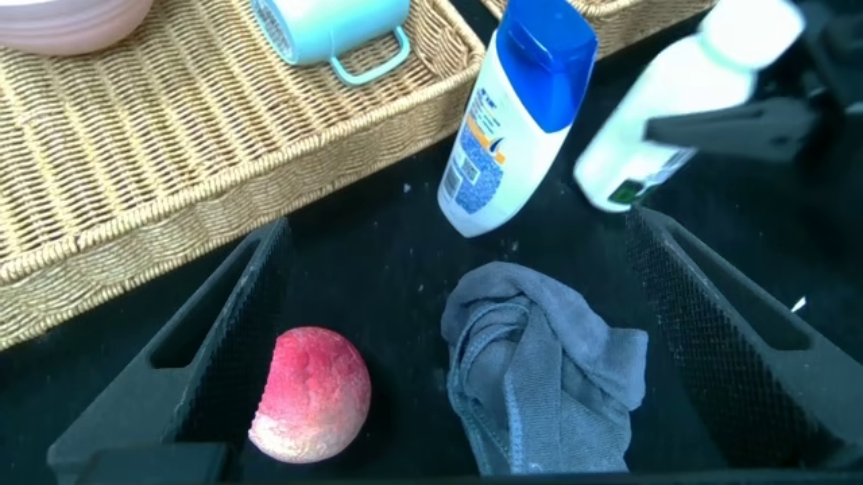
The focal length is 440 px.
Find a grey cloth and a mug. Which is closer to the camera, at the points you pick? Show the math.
Grey cloth: pixel (546, 368), depth ≈ 22.5 cm
Mug: pixel (316, 28), depth ≈ 30.2 cm
Depths: 22.5 < 30.2
Closer to the camera: grey cloth
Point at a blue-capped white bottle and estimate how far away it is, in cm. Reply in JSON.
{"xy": [537, 65], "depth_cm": 18.4}
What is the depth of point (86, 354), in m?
0.250
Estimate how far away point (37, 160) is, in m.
0.282
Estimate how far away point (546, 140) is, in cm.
20.6
